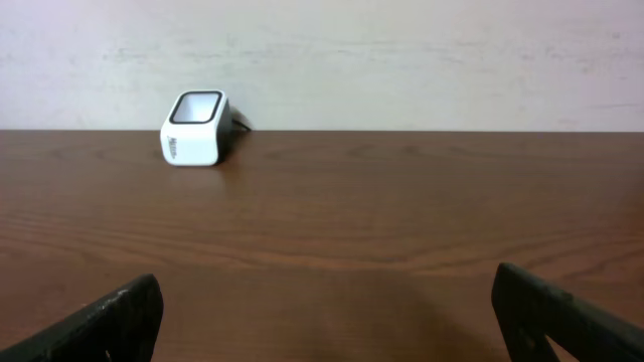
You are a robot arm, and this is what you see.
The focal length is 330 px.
Checking: how far is point (217, 54) from my camera right now?
0.562 m
Which one's nearer, point (250, 249) or point (519, 148)?
point (250, 249)
Find which of point (135, 144) and point (475, 220) lies farther from the camera.
point (135, 144)
Depth reading at point (498, 210)?
0.390 m
What is the Euclidean distance between point (217, 54) and point (250, 249)?
0.375 m
Range to point (591, 245)?
0.334 m
In the actual world, point (591, 245) is how far from point (475, 220)?
0.111 m
